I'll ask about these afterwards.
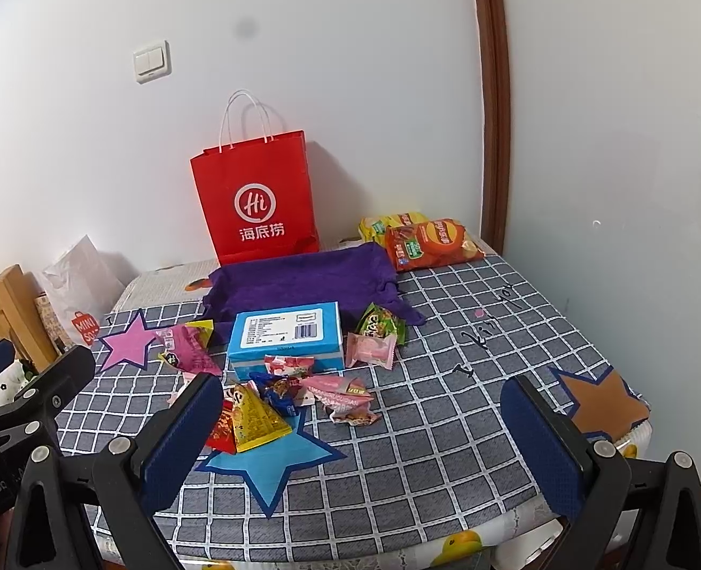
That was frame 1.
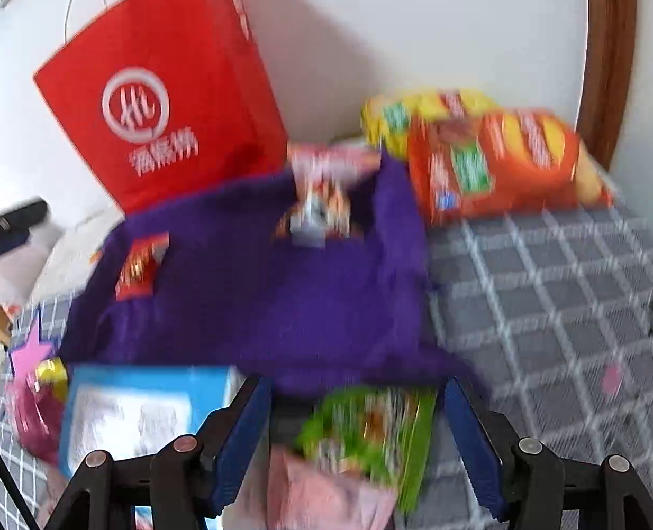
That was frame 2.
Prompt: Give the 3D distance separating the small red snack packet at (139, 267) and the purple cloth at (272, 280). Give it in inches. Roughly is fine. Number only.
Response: 6

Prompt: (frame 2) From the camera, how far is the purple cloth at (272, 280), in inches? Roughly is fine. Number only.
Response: 10

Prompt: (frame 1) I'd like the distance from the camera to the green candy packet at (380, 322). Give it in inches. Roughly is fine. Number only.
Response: 18

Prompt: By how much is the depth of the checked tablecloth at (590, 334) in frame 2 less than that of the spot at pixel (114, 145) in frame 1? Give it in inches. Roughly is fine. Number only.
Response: 17

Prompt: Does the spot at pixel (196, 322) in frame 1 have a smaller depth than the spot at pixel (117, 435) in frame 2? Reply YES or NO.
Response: NO

